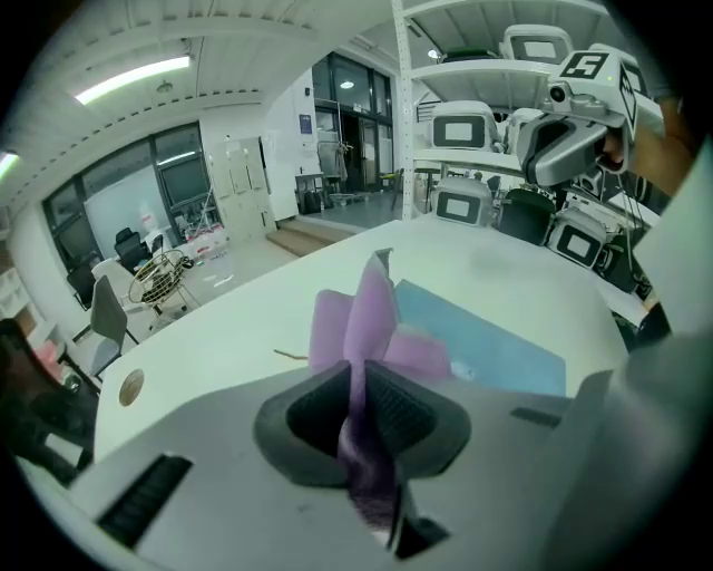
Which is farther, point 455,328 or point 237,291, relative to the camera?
point 237,291

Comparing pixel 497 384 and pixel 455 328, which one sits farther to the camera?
pixel 455 328

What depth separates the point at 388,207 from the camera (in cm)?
318.8

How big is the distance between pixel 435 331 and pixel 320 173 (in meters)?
4.262

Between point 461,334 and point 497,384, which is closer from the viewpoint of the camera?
point 497,384

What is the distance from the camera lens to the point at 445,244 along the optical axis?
35.9cm

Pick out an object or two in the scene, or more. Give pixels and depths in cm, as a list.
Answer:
- notebook (495, 355): 11.9 cm
- cloth (360, 325): 12.0 cm

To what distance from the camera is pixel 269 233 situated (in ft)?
9.577

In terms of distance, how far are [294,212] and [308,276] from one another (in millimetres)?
3342

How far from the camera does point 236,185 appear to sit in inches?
87.34

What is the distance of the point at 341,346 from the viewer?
0.386ft

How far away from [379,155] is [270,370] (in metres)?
6.371

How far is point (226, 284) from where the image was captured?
5.674 feet

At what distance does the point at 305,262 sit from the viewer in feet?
1.065

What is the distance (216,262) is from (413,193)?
2985mm

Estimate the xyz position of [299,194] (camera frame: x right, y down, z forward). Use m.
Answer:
(-1.107, -1.722, 3.041)

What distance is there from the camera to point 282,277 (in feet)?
0.928

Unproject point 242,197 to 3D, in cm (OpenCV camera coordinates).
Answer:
(-191.0, -141.1, 236.9)
